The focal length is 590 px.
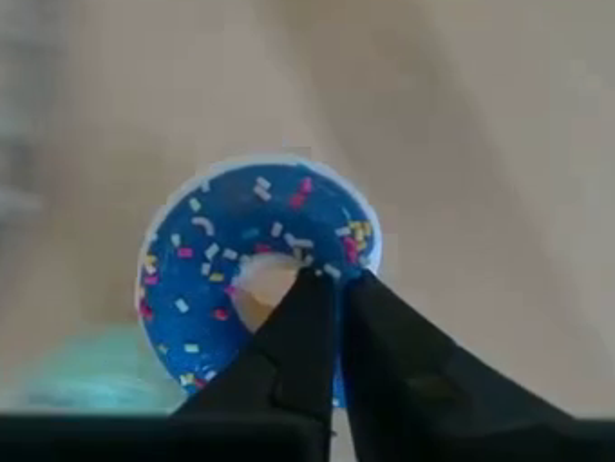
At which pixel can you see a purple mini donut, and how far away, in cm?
[245, 240], 10.3 cm

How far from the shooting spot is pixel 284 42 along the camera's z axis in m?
0.193

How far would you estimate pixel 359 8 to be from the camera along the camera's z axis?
19.7cm

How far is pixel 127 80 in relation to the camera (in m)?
0.187

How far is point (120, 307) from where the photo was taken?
18.1cm

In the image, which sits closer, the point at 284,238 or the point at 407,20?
the point at 284,238

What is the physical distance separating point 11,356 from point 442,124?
15.5 cm

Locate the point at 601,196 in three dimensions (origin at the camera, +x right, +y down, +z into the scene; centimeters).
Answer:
(9.7, -1.2, 19.8)

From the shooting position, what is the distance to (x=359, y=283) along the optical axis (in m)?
0.099

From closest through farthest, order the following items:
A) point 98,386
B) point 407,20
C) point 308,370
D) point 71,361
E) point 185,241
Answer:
point 308,370, point 185,241, point 98,386, point 71,361, point 407,20

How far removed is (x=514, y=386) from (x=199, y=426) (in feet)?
0.142

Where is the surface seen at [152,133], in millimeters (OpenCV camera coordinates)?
(-50, -32, 187)

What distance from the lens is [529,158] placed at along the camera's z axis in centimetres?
19.7

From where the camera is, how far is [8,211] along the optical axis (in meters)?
0.175

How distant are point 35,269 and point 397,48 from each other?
0.137 meters

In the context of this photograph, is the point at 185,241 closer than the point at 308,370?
No

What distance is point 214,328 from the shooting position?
106 mm

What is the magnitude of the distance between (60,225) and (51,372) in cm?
4.5
